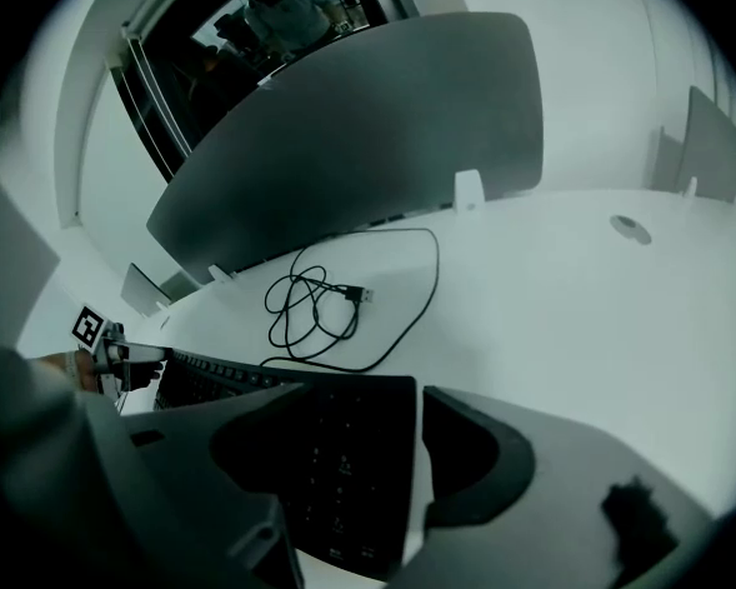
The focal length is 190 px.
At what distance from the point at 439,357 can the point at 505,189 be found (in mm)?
256

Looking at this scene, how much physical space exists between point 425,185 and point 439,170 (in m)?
0.027

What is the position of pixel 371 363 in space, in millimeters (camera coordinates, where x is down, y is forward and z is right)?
(55, 147, 3)

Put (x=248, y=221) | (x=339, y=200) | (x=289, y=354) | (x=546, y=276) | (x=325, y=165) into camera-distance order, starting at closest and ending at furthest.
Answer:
(x=546, y=276) < (x=289, y=354) < (x=325, y=165) < (x=339, y=200) < (x=248, y=221)

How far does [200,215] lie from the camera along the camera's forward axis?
274 millimetres

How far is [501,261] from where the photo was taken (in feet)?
0.497

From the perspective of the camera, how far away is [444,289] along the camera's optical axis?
0.530 feet

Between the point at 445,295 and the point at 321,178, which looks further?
the point at 321,178

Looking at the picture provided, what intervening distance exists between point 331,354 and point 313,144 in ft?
0.813

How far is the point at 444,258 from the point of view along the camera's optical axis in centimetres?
18.5

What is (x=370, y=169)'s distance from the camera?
22.0 centimetres

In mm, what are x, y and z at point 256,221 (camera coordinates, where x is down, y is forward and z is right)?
(-125, 289, -193)

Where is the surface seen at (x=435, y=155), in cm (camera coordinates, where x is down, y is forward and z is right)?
(-17.4, 19.7, 8.4)

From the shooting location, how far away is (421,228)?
0.231 metres

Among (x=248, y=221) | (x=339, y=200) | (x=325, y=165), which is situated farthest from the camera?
(x=248, y=221)

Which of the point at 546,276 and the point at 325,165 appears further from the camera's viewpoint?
the point at 325,165

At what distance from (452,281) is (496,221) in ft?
0.340

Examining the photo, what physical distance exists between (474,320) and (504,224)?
0.130 m

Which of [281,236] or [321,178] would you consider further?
[281,236]

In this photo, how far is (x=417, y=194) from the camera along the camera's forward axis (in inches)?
9.52

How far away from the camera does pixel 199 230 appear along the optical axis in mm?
300

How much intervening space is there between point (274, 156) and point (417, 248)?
0.227m

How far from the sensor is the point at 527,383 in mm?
91
